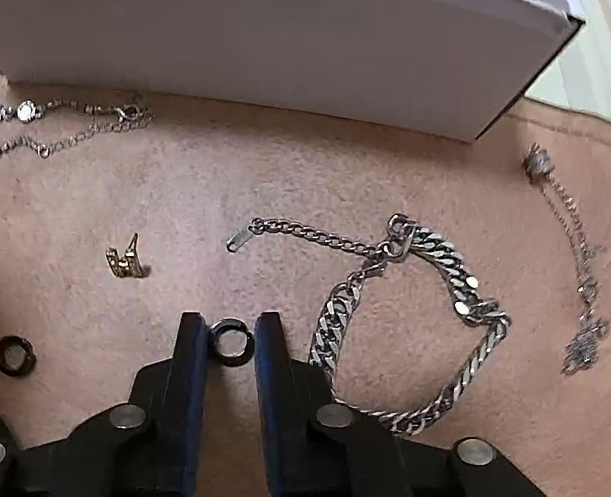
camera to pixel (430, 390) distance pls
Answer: Pixel (430, 390) sits about 13.6 cm away.
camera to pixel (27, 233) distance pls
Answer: Pixel (27, 233) sits about 13.0 cm away.
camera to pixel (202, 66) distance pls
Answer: Pixel (202, 66) sits about 13.0 cm away.
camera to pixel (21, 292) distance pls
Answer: Pixel (21, 292) sits about 12.6 cm away.
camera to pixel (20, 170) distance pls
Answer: Pixel (20, 170) sits about 13.5 cm away.
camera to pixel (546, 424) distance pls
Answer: Pixel (546, 424) sits about 13.8 cm away.
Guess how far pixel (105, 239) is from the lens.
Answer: Roughly 13.4 cm from the viewpoint.
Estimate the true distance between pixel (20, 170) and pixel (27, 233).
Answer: 2.4 cm or so.
